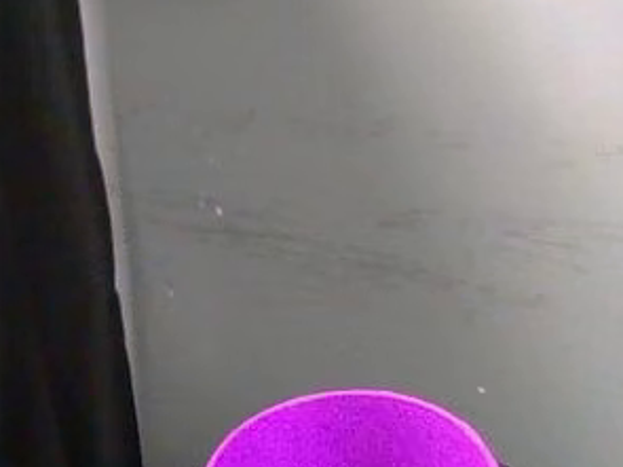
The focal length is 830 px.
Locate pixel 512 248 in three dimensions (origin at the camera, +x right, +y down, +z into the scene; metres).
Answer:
(0.176, 0.013, 0.740)

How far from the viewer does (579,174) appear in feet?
2.257

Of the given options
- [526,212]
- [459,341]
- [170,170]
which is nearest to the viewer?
[526,212]

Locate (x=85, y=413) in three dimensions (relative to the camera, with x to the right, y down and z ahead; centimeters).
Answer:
(-28.0, 22.2, 103.3)

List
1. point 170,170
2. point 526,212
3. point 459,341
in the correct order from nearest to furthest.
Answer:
point 526,212, point 459,341, point 170,170

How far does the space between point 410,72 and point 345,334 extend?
0.928ft

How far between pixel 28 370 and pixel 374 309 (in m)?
0.414

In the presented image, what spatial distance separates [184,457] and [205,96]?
47.3 cm

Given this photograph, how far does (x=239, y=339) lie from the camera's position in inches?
37.52

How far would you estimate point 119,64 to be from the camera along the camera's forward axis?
3.070 feet

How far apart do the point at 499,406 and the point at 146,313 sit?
45.3cm

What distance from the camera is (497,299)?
2.497ft

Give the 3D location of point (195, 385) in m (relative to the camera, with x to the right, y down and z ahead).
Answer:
(-0.141, 0.184, 1.017)

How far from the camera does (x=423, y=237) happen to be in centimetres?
78.5

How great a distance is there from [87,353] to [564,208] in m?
0.596

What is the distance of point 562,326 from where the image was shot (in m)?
0.735

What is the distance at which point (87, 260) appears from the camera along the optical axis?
953mm

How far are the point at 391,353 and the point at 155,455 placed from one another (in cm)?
42.2

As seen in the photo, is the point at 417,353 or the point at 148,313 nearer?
the point at 417,353

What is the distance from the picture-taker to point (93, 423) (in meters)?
1.038

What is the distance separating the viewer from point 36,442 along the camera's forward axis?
98.3 cm

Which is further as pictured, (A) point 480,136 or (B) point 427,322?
(B) point 427,322

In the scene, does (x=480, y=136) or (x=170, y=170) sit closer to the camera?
(x=480, y=136)
